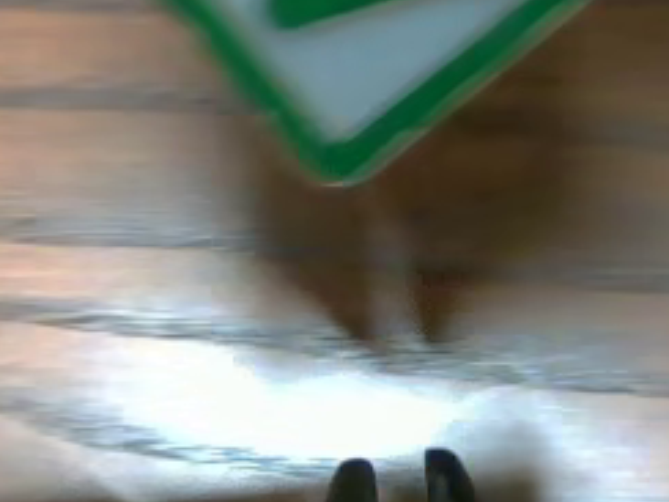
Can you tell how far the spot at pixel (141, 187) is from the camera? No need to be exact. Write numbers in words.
Eleven centimetres
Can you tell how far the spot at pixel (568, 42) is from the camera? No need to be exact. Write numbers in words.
Ten centimetres
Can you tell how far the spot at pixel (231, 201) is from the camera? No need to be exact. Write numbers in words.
Eleven centimetres
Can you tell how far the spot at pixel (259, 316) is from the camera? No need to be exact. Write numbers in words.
Eleven centimetres
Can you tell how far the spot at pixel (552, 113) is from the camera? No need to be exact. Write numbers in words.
Ten centimetres
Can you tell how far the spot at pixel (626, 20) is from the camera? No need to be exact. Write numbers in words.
Ten centimetres
